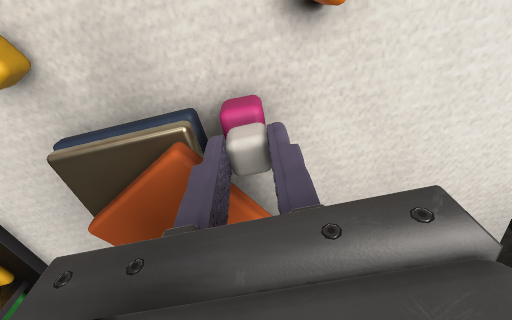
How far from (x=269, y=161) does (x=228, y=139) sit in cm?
2.7

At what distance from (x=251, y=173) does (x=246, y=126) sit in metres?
0.029

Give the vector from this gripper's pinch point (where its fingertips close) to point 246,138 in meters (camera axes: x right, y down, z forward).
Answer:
(-0.001, -0.002, -0.015)

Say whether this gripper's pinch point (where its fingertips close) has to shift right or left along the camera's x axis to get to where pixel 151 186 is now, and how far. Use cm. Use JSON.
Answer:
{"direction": "left", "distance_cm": 6.3}

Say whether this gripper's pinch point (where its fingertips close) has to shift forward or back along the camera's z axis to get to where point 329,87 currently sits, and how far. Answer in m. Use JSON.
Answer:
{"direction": "forward", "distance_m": 0.022}

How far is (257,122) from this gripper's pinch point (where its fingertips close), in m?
0.014

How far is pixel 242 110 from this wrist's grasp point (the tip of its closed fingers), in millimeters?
21

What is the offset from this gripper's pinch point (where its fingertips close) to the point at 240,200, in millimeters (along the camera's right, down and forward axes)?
(-6, 39, 20)

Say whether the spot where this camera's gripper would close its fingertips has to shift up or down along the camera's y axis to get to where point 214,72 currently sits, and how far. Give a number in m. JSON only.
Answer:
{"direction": "up", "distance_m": 0.049}

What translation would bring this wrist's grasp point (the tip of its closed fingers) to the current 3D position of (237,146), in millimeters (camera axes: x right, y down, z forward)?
(-6, 3, -16)

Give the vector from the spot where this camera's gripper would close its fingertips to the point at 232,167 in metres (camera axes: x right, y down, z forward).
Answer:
(-0.009, 0.015, -0.006)

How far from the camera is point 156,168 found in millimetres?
153

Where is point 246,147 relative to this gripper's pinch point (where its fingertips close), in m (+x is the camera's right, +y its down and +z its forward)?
(-0.001, 0.004, -0.016)

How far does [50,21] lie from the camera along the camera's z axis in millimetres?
147

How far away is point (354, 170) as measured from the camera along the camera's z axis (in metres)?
0.215

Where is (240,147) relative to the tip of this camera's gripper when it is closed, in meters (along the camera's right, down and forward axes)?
(-0.004, 0.004, -0.016)

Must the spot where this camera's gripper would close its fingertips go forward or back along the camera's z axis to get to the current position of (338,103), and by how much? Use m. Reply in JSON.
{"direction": "forward", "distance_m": 0.029}

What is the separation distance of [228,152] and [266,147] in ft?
0.071

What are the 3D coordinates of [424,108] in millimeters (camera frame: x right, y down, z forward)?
(128, -39, 185)

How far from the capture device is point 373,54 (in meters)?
0.163
